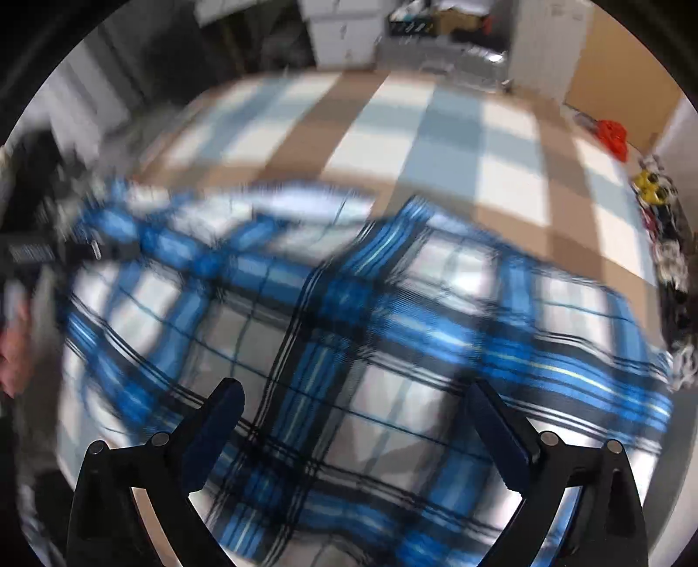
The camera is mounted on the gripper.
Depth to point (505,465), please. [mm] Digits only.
67

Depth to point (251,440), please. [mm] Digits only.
101

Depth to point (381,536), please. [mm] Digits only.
81

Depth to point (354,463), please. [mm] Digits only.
95

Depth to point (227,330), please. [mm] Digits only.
123

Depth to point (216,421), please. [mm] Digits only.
73

